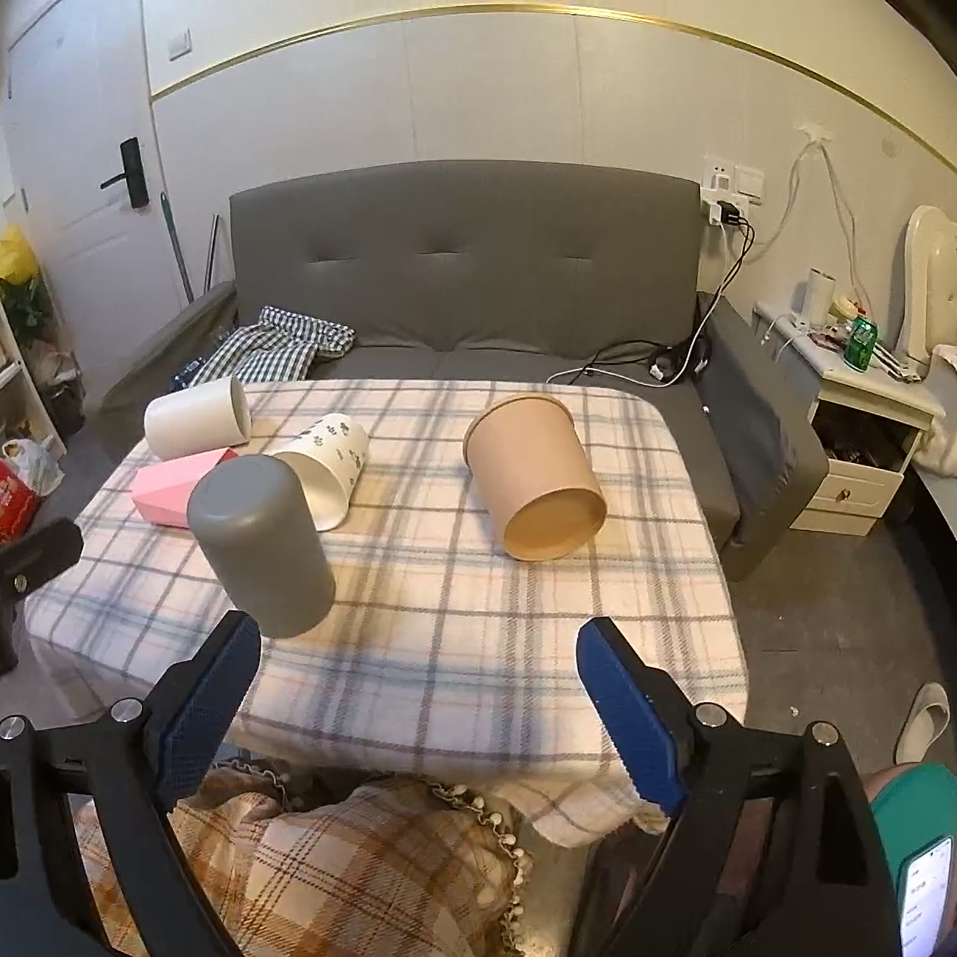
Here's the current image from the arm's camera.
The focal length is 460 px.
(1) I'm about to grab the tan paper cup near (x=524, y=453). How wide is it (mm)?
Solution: 73 mm.
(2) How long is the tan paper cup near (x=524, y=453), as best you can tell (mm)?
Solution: 115 mm.
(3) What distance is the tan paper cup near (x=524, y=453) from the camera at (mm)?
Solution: 280 mm.
